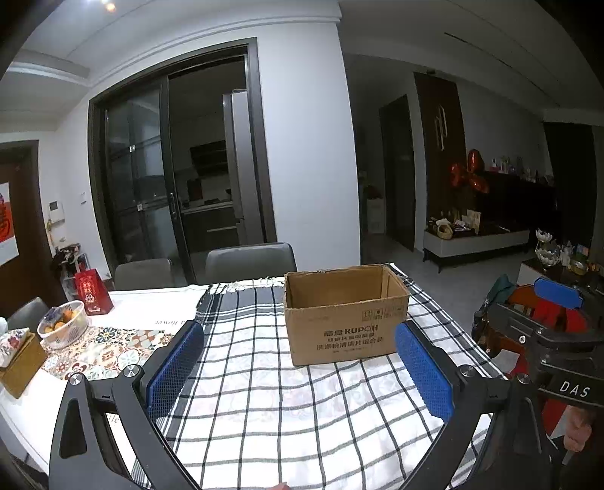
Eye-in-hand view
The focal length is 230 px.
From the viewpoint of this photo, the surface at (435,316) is 0.52 metres away.
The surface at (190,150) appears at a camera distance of 3.18 metres.
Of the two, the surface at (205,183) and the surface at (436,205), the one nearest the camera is the surface at (436,205).
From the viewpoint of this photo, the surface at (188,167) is 3.31 metres away.
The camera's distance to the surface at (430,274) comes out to 2.22 metres.
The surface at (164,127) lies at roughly 1.33 metres from the camera.
